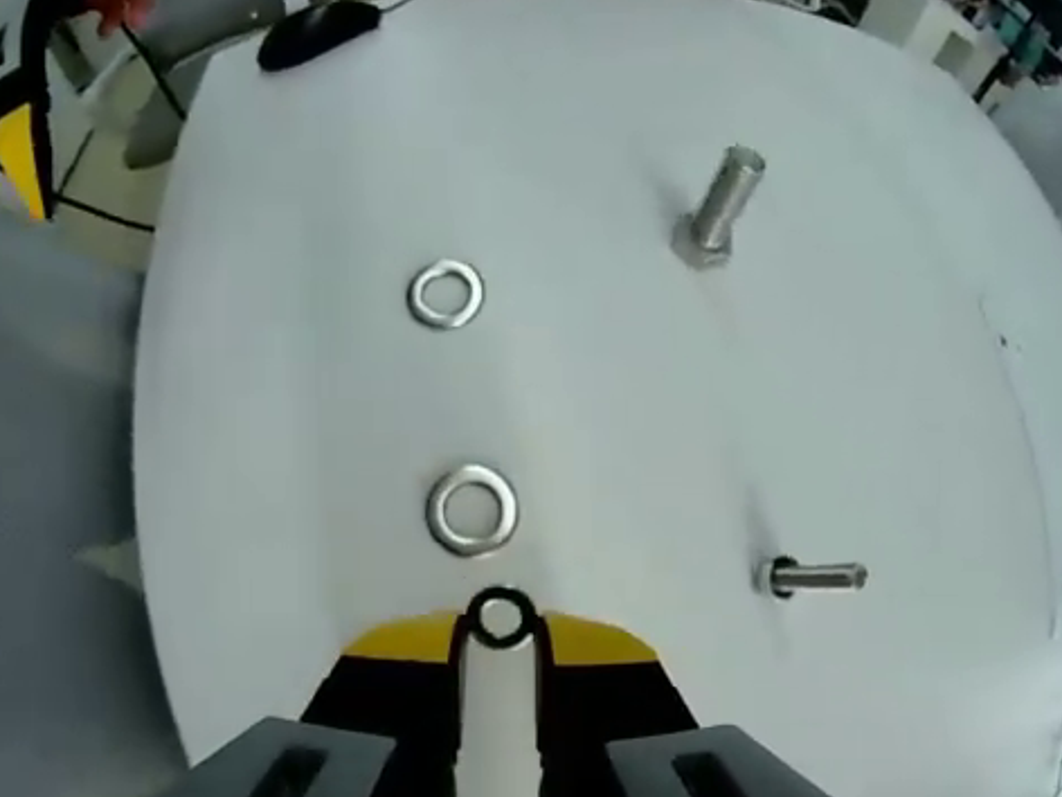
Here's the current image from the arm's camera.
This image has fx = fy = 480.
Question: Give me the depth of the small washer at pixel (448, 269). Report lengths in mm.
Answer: 211

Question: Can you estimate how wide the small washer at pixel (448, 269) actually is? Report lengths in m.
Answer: 0.033

